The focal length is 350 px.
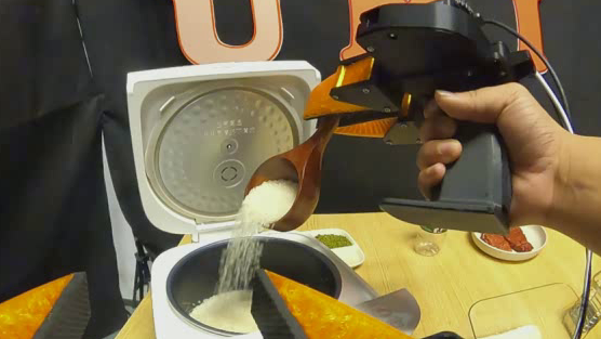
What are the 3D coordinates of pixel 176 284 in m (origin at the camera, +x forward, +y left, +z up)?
(0.390, 0.142, -0.166)

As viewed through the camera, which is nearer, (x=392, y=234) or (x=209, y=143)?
(x=209, y=143)

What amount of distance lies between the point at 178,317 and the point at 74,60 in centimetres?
84.7

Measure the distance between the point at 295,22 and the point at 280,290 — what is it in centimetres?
81.2

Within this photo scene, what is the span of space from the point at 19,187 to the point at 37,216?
10.2 cm

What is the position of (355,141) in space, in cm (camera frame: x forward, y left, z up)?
(90.2, -14.6, 7.9)

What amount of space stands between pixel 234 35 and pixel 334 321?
2.810 feet

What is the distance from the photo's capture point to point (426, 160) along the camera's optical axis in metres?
0.237

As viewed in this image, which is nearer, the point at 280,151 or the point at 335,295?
the point at 335,295

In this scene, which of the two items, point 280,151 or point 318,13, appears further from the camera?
point 318,13

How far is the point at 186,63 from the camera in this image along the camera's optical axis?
870 millimetres

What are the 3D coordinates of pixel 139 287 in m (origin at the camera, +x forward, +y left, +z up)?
(1.182, 0.585, -0.546)

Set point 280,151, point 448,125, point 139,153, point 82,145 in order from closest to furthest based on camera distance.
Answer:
point 448,125
point 139,153
point 280,151
point 82,145

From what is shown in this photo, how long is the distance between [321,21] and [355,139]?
0.345m

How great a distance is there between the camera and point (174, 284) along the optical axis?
384 millimetres

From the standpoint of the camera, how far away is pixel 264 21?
0.802 meters

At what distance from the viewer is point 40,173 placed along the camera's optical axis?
643 millimetres

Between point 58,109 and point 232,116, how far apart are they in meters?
0.604

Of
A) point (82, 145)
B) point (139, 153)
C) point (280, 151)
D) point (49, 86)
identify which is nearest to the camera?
point (139, 153)

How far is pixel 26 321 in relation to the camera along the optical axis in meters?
0.078

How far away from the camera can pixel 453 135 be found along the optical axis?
9.12 inches

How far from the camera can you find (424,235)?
0.703m

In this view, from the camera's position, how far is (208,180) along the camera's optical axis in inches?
17.50
